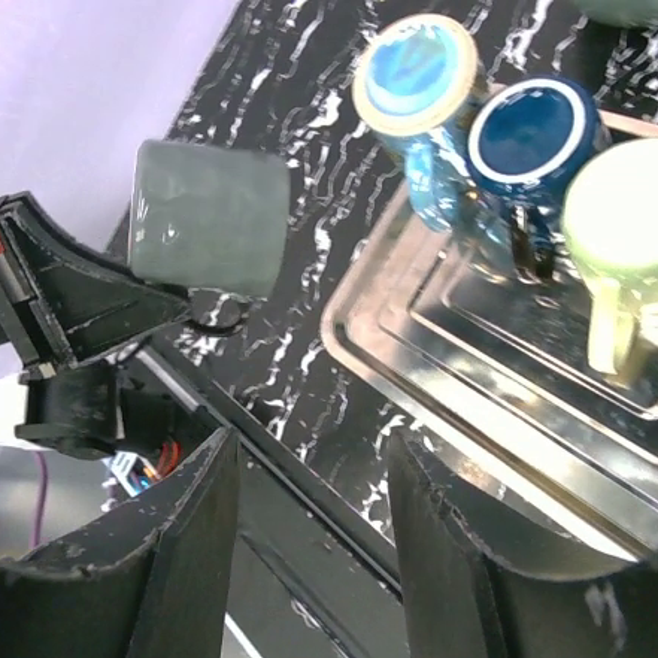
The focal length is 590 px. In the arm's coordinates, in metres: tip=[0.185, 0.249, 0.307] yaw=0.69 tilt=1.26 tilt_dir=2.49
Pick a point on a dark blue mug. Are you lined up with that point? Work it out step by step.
Dark blue mug: at (539, 130)
Spot straight below the gripper: (576, 509)
Offset right in the picture ≈ 0.029 m, ignoring height (the point only appears left of the landing spot because of the viewpoint)
Offset up in the picture ≈ 0.220 m
Picture right, in the arm's axes = (cos(yaw), sin(yaw)) = (cos(0.69), sin(0.69)) = (0.771, 0.637)
Picture up, in the arm's axes = (-sin(yaw), cos(yaw)) = (-0.637, 0.771)
Move = offset right × picture right + offset up × picture up = 0.029 × (0.771, 0.637) + 0.220 × (-0.637, 0.771) = (-0.118, 0.188) m
Target = tip + move = (0.185, 0.249) + (-0.118, 0.188) = (0.067, 0.437) m
Length of the move = √((-0.118)² + 0.188²) = 0.222 m
Lined up (within 0.02 m)? 0.222 ≥ 0.02, so no
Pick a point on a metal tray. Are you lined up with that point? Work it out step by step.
Metal tray: at (654, 455)
Spot straight below the gripper: (576, 509)
Offset right in the picture ≈ 0.050 m
Offset up in the picture ≈ 0.030 m
Picture right, in the arm's axes = (cos(yaw), sin(yaw)) = (cos(0.69), sin(0.69)) = (0.771, 0.637)
Picture up, in the arm's axes = (-sin(yaw), cos(yaw)) = (-0.637, 0.771)
Move = offset right × picture right + offset up × picture up = 0.050 × (0.771, 0.637) + 0.030 × (-0.637, 0.771) = (0.019, 0.055) m
Target = tip + move = (0.185, 0.249) + (0.019, 0.055) = (0.204, 0.304) m
Length of the move = √(0.019² + 0.055²) = 0.058 m
Lined up (within 0.02 m)? 0.058 ≥ 0.02, so no
